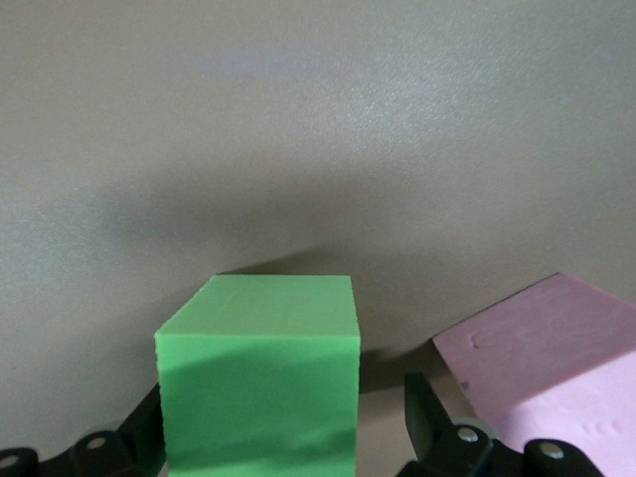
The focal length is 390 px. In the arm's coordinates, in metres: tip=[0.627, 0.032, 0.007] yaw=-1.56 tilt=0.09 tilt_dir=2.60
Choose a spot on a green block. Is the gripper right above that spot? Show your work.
Green block: at (259, 355)
Spot straight below the gripper: (294, 380)
Error right in the image ~ -0.004 m
Error up in the image ~ 0.037 m
Image right, in the arm's axes = (cos(yaw), sin(yaw)) = (cos(-1.56), sin(-1.56)) = (0.011, -1.000)
Image up, in the arm's axes = (-sin(yaw), cos(yaw)) = (1.000, 0.011)
Move = error right * image right + error up * image up = -0.004 * (0.011, -1.000) + 0.037 * (1.000, 0.011) = (0.037, 0.004) m
Target = tip + move = (0.627, 0.032) + (0.037, 0.004) = (0.664, 0.036) m
Length of the move = sqrt(0.037**2 + 0.004**2) = 0.037 m
Lined up (within 0.02 m)? 0.037 >= 0.02, so no
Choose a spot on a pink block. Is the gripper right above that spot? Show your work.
Pink block: at (542, 363)
Spot straight below the gripper: (294, 380)
Error right in the image ~ 0.085 m
Error up in the image ~ 0.026 m
Image right, in the arm's axes = (cos(yaw), sin(yaw)) = (cos(-1.56), sin(-1.56)) = (0.011, -1.000)
Image up, in the arm's axes = (-sin(yaw), cos(yaw)) = (1.000, 0.011)
Move = error right * image right + error up * image up = 0.085 * (0.011, -1.000) + 0.026 * (1.000, 0.011) = (0.027, -0.085) m
Target = tip + move = (0.627, 0.032) + (0.027, -0.085) = (0.654, -0.053) m
Length of the move = sqrt(0.027**2 + (-0.085)**2) = 0.089 m
Lined up (within 0.02 m)? 0.089 >= 0.02, so no
